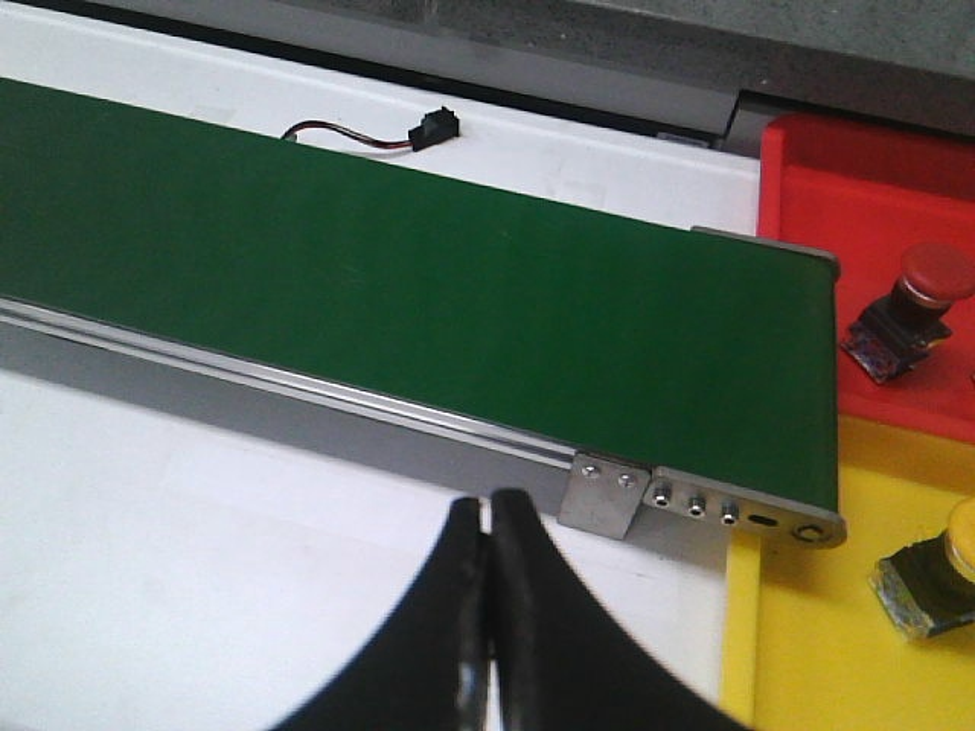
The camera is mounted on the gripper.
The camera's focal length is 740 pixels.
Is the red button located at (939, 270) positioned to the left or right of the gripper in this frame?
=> right
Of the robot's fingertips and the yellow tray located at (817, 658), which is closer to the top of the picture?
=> the robot's fingertips
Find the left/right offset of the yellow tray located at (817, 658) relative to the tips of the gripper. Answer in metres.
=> right: 0.147 metres
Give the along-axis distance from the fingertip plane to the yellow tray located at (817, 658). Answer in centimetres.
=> approx. 16.5 centimetres
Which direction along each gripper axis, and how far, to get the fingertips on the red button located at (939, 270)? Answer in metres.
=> right: 0.229 metres / down: 0.025 metres / forward: 0.268 metres
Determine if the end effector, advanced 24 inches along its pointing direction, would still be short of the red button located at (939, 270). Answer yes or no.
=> no
